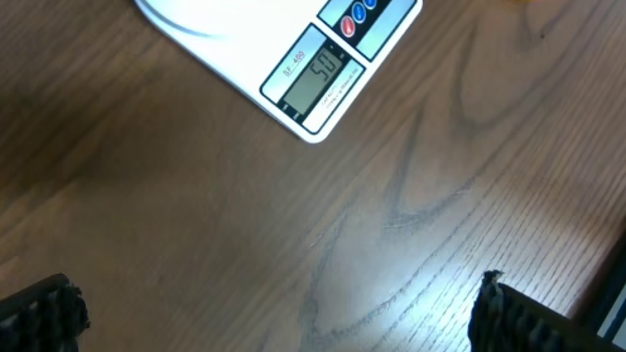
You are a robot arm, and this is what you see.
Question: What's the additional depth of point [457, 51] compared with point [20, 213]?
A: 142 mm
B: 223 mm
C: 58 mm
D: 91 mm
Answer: C

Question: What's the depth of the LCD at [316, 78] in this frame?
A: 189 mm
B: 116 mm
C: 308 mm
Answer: C

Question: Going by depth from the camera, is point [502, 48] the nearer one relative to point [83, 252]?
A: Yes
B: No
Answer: B

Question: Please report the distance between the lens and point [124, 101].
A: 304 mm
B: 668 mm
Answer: A

